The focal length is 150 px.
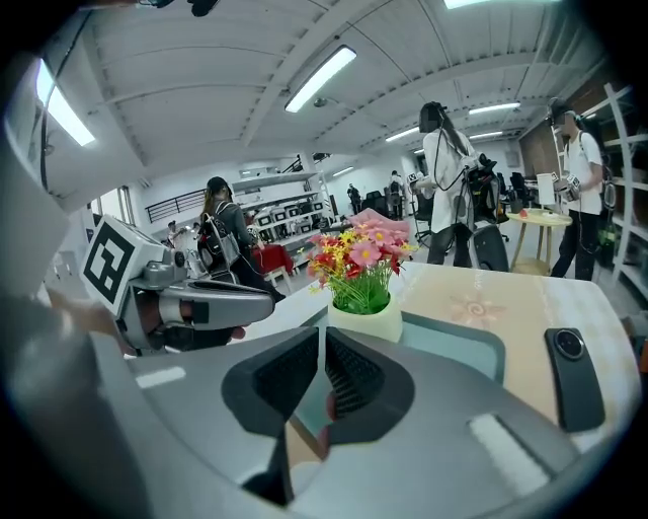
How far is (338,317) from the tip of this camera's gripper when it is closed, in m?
0.128

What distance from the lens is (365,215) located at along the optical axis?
227.7 centimetres

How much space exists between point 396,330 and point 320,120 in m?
3.839

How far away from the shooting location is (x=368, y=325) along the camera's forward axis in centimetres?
19.6

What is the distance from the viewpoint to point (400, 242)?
19.9 cm

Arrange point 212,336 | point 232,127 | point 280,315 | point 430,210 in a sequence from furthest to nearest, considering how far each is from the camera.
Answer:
point 430,210 > point 232,127 > point 280,315 > point 212,336

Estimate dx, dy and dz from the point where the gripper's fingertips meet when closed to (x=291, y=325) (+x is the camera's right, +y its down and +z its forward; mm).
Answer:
(-74, 118, 234)

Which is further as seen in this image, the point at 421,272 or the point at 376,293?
the point at 421,272

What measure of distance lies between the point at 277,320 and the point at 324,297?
0.142m

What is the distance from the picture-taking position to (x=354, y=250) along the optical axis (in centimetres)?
17.1

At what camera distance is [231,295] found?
120 millimetres

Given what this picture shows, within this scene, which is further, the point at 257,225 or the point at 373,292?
the point at 257,225

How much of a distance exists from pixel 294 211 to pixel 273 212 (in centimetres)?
46.5

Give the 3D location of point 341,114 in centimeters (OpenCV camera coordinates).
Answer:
(34.7, -294.5, 255.5)

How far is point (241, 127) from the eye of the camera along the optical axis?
209.5 cm

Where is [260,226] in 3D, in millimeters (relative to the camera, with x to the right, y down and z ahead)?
(-1142, -484, 2574)

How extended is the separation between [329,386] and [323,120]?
3942 millimetres

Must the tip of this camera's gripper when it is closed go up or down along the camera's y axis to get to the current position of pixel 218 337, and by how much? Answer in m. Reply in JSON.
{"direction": "down", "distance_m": 0.032}

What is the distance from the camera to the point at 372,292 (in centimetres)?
20.8

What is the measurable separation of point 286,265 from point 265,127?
275.8 centimetres

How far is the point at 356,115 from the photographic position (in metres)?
2.627

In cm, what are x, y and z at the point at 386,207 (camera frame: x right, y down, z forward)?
(139.1, -106.2, 327.9)

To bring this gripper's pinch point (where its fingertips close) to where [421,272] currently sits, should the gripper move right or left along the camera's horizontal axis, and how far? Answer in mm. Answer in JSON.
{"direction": "right", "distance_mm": 287}

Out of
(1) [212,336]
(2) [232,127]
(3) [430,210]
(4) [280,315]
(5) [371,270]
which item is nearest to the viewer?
(1) [212,336]

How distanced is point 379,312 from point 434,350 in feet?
0.367

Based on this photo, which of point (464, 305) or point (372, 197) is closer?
point (464, 305)

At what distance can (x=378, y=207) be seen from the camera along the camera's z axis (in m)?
3.309
